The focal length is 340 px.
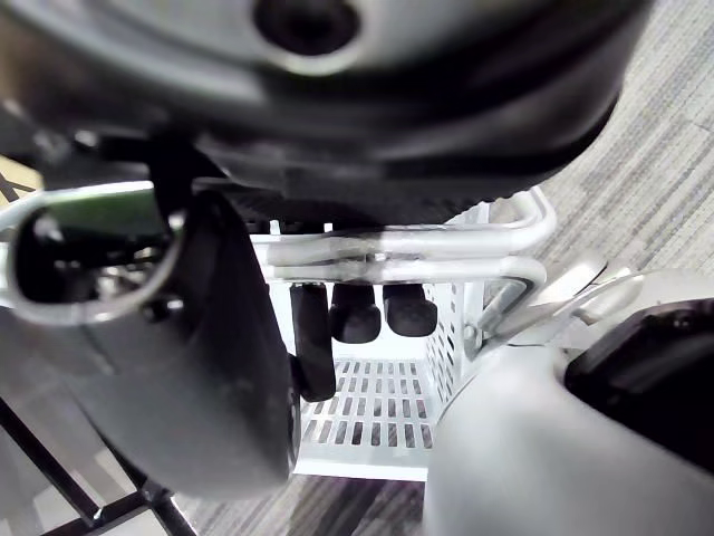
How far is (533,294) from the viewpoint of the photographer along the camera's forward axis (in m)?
0.138

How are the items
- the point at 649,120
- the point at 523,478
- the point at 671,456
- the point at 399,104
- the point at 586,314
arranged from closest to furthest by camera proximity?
the point at 399,104 → the point at 671,456 → the point at 523,478 → the point at 586,314 → the point at 649,120

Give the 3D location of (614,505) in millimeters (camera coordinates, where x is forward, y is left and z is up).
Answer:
(77, -57, -53)

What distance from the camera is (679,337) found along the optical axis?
8.3 centimetres

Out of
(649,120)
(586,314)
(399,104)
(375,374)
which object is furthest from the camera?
(649,120)

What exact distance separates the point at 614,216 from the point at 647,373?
2.061 ft

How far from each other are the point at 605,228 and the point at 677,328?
0.613 m

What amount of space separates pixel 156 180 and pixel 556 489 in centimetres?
11.4

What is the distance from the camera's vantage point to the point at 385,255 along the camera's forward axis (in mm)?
100

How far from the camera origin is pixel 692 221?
1.789 feet

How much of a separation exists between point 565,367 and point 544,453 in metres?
0.028

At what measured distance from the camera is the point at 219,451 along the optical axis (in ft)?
0.212

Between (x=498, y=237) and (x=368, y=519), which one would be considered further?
(x=368, y=519)

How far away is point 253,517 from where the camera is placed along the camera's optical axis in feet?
2.511

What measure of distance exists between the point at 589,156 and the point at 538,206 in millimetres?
626

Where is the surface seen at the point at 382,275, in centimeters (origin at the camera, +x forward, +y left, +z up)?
(10.1, -0.6, -0.1)

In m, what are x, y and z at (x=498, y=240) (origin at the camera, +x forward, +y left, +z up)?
(0.102, -0.040, 0.010)

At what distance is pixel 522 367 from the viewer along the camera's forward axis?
0.408 feet

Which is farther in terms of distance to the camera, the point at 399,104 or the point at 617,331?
the point at 617,331

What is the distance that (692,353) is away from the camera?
0.080 m

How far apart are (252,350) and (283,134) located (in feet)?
0.126

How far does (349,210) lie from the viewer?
0.275 ft

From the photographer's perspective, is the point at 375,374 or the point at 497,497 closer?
the point at 497,497
